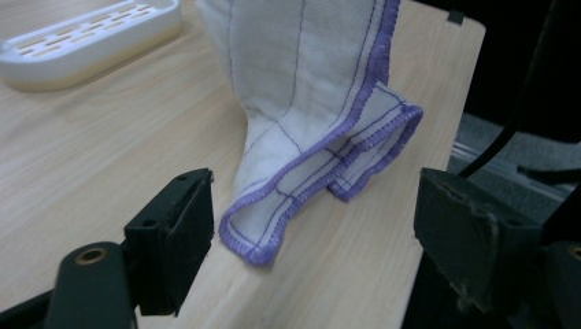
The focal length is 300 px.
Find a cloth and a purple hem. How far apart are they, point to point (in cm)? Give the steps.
Cloth: pixel (302, 50), depth ≈ 15.4 cm
Purple hem: pixel (263, 257), depth ≈ 15.3 cm
Difference across the image ≈ 10.9 cm
Depth difference = 15.4 - 15.3 = 0.1 cm
Straight-line distance = √(difference across the image² + depth difference²) = √(10.9² + 0.1²) = 10.9 cm
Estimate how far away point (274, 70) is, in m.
0.17
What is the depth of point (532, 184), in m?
1.08
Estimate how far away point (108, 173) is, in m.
0.18
